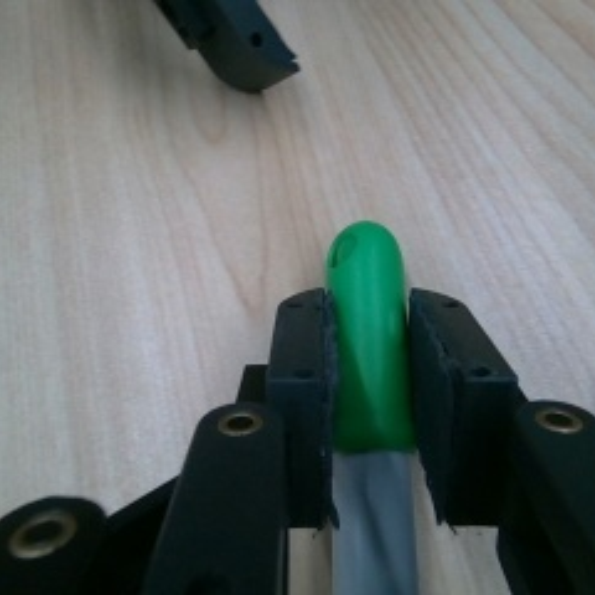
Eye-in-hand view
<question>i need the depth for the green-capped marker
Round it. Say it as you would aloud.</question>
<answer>four inches</answer>
